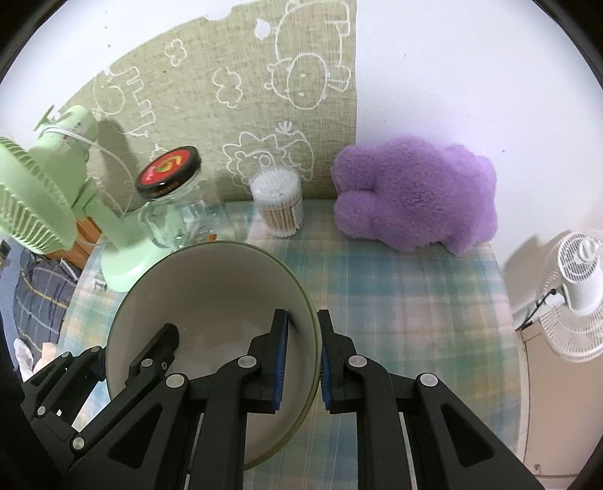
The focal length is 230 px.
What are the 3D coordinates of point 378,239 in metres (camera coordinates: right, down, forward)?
(0.099, -0.024, 0.279)

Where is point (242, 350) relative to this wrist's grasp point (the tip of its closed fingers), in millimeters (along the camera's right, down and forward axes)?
(-41, 29, 23)

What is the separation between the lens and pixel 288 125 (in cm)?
25.0

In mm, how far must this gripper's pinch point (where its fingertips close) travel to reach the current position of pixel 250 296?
37

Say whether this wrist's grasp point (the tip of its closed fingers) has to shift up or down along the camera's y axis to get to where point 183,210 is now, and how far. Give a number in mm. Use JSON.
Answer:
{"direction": "up", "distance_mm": 82}

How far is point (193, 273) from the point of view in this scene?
0.14 m

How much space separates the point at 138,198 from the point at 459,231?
0.52 meters

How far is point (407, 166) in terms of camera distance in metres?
0.21

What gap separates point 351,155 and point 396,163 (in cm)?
5.2

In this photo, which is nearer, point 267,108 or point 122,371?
point 122,371

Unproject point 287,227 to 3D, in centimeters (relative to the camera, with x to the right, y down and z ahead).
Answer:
(-1.5, -3.9, 28.4)

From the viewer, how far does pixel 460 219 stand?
0.21 m

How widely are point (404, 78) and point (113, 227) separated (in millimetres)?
434

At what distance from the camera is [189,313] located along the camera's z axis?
0.481ft

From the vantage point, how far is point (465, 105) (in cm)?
18.0

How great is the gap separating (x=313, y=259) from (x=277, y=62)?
9.23 inches

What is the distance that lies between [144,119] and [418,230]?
39.3cm

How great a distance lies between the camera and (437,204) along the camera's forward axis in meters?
0.21

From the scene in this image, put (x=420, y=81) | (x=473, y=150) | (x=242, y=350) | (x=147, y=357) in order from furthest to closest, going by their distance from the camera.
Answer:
(x=473, y=150)
(x=420, y=81)
(x=242, y=350)
(x=147, y=357)

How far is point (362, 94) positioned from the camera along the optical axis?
0.21 m

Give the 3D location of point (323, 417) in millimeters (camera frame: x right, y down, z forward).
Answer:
(22, 147, 177)

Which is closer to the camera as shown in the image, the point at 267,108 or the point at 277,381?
the point at 277,381

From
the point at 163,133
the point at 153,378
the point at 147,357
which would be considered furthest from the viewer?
the point at 163,133

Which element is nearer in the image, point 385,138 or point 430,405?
point 430,405

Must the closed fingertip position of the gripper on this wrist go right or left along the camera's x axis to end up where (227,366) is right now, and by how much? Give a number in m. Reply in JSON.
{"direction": "left", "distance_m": 0.027}

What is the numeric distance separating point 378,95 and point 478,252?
241mm

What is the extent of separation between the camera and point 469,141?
0.22 m
